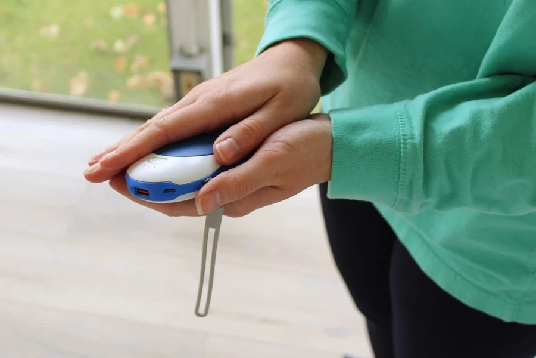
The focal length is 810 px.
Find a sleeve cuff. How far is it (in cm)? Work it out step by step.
Location: (365, 154)
Opposite edges: (365, 200), (368, 107)
Apparent span = √((368 − 365)² + (200 − 107)²) = 93 px
Actual span ≈ 6.5 cm
Depth = focal length × actual span / apparent span = 810 × 6.5 / 93 = 56.6 cm
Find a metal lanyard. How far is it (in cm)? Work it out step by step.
Location: (215, 225)
Opposite edges: (200, 316), (217, 209)
Apparent span = √((217 − 200)² + (316 − 209)²) = 108 px
Actual span ≈ 8.0 cm
Depth = focal length × actual span / apparent span = 810 × 8.0 / 108 = 60.0 cm
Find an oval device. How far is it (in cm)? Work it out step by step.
Location: (175, 170)
Opposite edges: (128, 190), (238, 163)
Apparent span = √((238 − 128)² + (190 − 163)²) = 113 px
Actual span ≈ 8.1 cm
Depth = focal length × actual span / apparent span = 810 × 8.1 / 113 = 58.1 cm
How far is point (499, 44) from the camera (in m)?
0.540
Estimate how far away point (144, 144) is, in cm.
58.7
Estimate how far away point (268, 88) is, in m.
0.577
